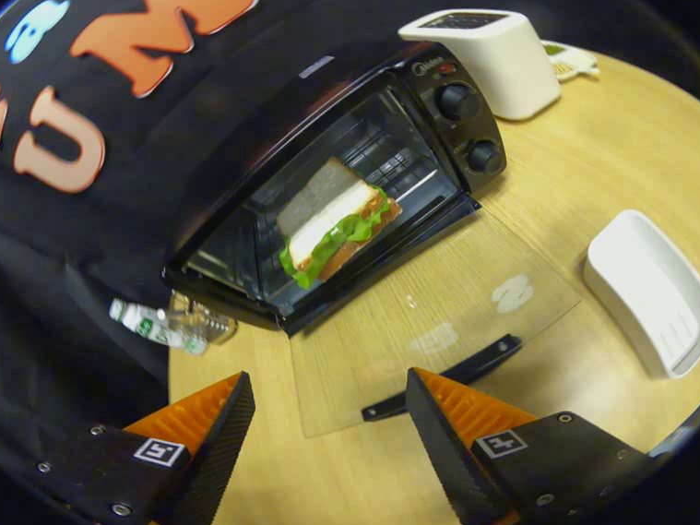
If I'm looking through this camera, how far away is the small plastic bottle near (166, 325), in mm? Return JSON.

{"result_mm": 392}

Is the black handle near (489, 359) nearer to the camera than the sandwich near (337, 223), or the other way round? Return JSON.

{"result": "black handle"}

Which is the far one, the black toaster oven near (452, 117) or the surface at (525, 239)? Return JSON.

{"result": "surface at (525, 239)"}

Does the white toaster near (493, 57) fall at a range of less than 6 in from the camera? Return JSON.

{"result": false}

